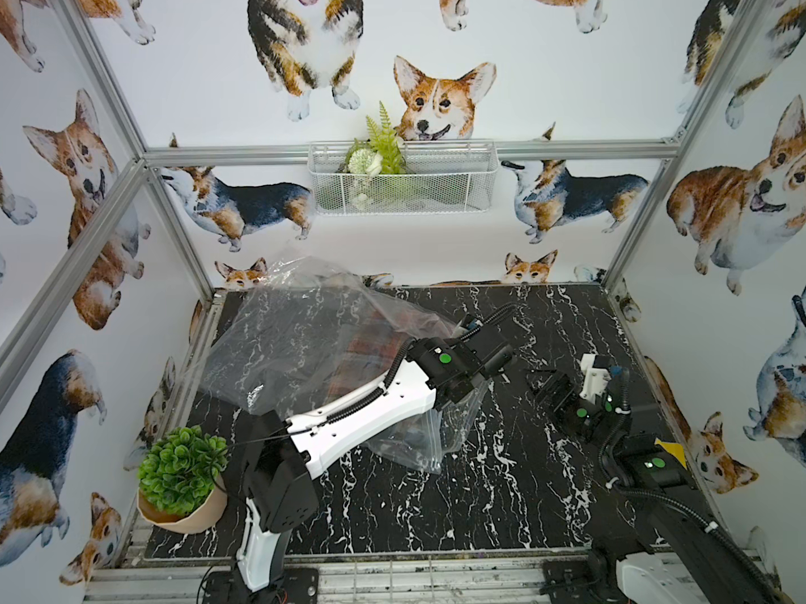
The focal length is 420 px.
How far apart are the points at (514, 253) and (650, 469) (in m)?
0.75
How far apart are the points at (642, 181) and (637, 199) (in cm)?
4.7
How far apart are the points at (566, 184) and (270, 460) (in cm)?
93.5
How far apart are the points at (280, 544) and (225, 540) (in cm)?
30.8
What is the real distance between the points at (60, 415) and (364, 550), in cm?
57.6
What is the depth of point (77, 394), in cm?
73.5
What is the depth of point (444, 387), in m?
0.53
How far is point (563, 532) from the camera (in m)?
0.82
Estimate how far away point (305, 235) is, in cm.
113.9
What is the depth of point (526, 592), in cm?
76.3
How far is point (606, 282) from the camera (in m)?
1.26
